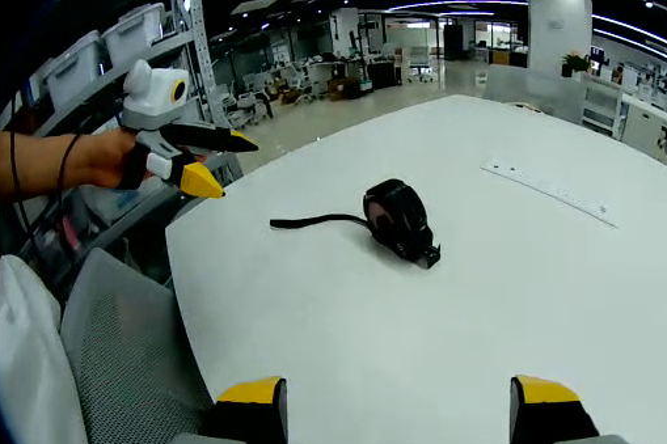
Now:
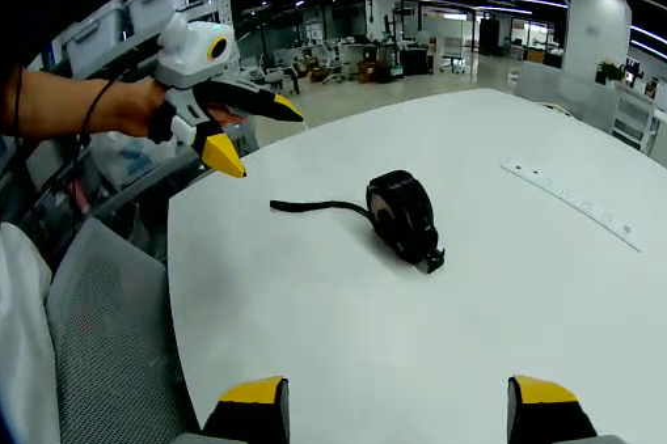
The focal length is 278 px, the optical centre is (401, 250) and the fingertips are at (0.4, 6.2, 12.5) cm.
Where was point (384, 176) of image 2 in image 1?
[379, 185]
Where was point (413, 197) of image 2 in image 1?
[408, 201]
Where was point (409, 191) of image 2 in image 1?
[404, 197]
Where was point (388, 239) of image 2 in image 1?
[387, 242]
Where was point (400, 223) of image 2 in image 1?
[398, 226]
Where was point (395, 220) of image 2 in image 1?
[393, 224]
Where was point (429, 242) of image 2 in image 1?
[425, 240]
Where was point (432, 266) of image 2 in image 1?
[431, 261]
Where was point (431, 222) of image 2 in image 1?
[425, 221]
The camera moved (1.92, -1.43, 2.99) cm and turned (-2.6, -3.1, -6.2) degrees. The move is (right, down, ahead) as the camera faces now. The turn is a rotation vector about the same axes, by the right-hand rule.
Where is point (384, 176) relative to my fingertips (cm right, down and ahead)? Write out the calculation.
In image 1: (379, 185)
Lens distortion: small
Corrected for the turn = (379, 185) rotated by (2.6, 3.1, 6.2) degrees = (402, 171)
Parallax in x = 402 - 384 = 18 px
Pixels from centre = 402 - 401 = 1 px
Depth = (focal length * move right - pixels from centre * move ahead) / parallax = (278 * 1.92 - 1 * 2.99) / 18 = (533.76 - 2.99) / 18 = 530.77 / 18 = 29.5 cm
Right of the camera: about -1.8 cm
Down from the camera: about -8.2 cm
Offset = (right, down, depth) - fingertips = (-1.8, -8.2, 29.5) - (0.4, 6.2, 12.5) = (-2.2, -14.4, 17.0) cm
Would closing now pinch that exact spot? no
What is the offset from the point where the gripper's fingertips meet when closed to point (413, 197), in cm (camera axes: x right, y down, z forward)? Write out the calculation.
In image 1: (408, 201)
Lens distortion: small
Corrected for the turn = (408, 201) rotated by (2.6, 3.1, 6.2) degrees = (429, 190)
Parallax in x = 429 - 413 = 16 px
Pixels from centre = 429 - 401 = 28 px
Depth = (focal length * move right - pixels from centre * move ahead) / parallax = (278 * 1.92 - 28 * 2.99) / 16 = (533.76 - 83.72) / 16 = 450.04 / 16 = 28.1 cm
Right of the camera = (x - centre x) * depth / focal length = (413 - 401) * 28.1 / 278 = 1.2 cm
Down from the camera = (y - centre y) * depth / focal length = (197 - 250) * 28.1 / 278 = -5.4 cm
Offset = (right, down, depth) - fingertips = (1.2, -5.4, 28.1) - (0.4, 6.2, 12.5) = (0.8, -11.6, 15.6) cm
Would closing now pinch that exact spot? no
